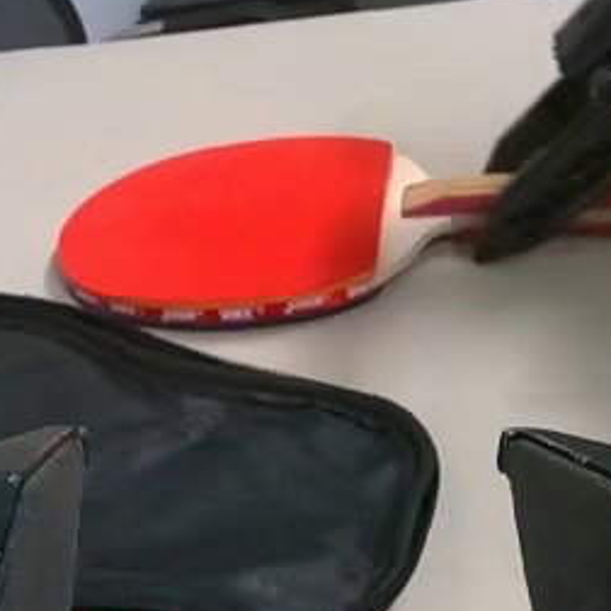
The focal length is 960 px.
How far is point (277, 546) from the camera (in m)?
0.257
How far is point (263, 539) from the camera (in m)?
0.261
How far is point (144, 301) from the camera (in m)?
0.368
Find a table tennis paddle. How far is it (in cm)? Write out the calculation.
Position in the image: (270, 229)
Endpoints: (60, 255), (491, 204)
Apparent size = √((491 − 60)² + (255 − 204)²) = 434 px
Real size ≈ 17.7 cm
Depth = focal length × real size ÷ apparent size = 960 × 17.7 ÷ 434 = 39.2 cm
